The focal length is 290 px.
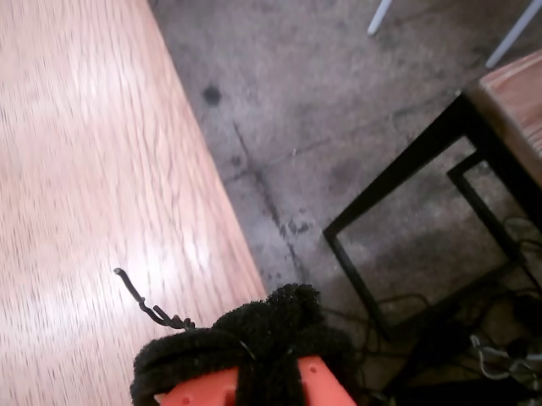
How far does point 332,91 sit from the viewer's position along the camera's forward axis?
0.82 meters

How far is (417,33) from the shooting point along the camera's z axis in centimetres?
87.1
